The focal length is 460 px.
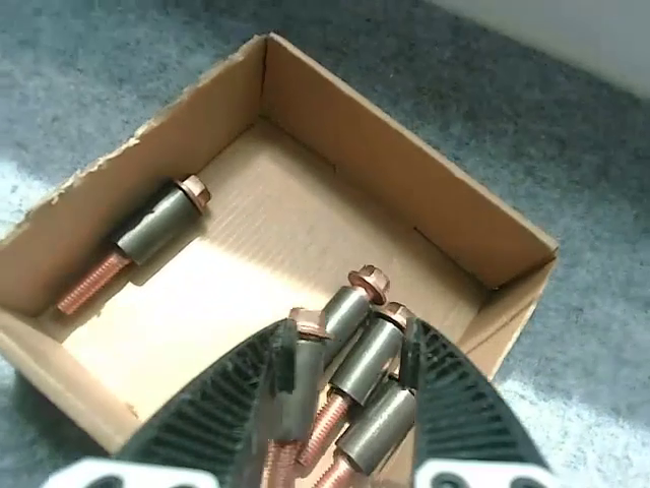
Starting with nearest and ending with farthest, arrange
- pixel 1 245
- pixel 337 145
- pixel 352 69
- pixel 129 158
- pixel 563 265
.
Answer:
pixel 1 245 → pixel 129 158 → pixel 337 145 → pixel 563 265 → pixel 352 69

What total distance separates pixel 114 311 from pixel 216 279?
1.69 inches

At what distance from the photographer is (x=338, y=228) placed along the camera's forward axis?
224 millimetres

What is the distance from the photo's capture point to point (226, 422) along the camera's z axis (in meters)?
0.088

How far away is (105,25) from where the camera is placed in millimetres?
247

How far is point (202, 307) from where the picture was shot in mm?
198

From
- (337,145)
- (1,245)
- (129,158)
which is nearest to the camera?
(1,245)

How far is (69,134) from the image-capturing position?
220 mm

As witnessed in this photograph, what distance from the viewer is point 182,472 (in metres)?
0.073

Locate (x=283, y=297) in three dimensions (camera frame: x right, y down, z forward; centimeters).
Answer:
(-2.4, 2.4, 20.7)

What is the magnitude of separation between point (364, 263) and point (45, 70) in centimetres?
18.7

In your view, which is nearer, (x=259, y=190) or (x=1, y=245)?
(x=1, y=245)

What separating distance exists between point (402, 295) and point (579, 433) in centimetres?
10.1

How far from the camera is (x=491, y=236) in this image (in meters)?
0.200

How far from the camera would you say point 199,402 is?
0.092 meters

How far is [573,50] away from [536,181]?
0.347ft

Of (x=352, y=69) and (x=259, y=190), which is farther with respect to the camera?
(x=352, y=69)

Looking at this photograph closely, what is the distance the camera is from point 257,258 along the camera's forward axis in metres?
0.211

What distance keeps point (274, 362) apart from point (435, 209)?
0.122 m

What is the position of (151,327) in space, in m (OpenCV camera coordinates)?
(-0.077, 0.035, 0.191)

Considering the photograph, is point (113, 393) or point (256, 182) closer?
point (113, 393)

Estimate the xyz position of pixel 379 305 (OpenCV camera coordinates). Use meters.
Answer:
(0.019, 0.027, 0.202)
